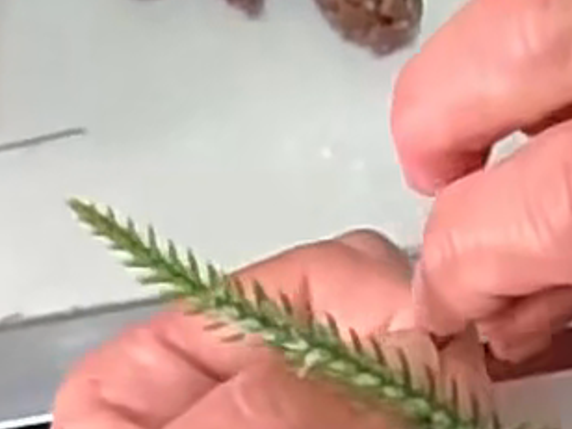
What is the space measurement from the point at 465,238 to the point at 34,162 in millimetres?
227

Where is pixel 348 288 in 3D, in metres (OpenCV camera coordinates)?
(0.010, 0.012, 0.214)

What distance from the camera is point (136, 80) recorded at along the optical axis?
1.288 ft

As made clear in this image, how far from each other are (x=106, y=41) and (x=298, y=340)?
23.4cm

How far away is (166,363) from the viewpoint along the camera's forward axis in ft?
0.718

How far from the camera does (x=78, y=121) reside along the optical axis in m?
0.386

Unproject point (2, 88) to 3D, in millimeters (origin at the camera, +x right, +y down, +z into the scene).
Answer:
(-83, -37, 390)

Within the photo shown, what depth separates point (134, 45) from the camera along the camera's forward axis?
1.309 ft

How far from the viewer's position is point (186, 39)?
1.311ft

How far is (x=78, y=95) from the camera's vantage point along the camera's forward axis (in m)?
0.390

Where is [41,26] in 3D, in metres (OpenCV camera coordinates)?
(-0.074, -0.056, 0.402)

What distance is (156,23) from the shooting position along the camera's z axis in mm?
402

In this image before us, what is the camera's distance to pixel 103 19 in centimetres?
40.3

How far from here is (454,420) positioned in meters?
0.189
